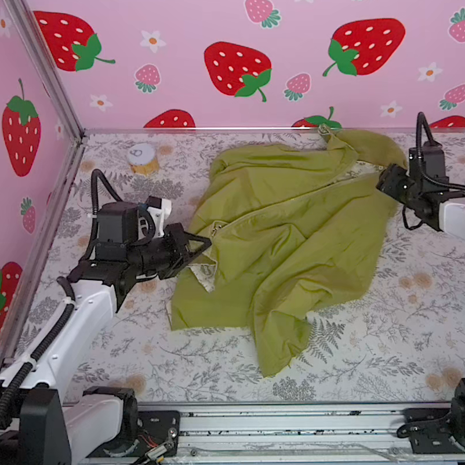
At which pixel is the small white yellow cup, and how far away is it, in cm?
(142, 159), 110.6 cm
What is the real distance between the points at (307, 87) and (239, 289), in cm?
57.7
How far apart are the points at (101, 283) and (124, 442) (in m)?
0.31
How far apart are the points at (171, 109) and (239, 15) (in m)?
0.35
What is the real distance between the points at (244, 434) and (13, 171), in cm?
74.6
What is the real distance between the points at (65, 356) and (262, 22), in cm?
82.3
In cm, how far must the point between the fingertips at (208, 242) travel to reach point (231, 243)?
6.4
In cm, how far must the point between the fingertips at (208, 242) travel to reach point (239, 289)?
14.7
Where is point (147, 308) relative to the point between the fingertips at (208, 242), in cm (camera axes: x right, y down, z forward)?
-14.0, 15.6, 8.1
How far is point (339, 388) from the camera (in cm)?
80.9
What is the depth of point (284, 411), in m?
0.79
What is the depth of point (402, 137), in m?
1.24
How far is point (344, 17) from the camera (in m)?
1.00
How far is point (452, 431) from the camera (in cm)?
73.7
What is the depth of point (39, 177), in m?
1.03
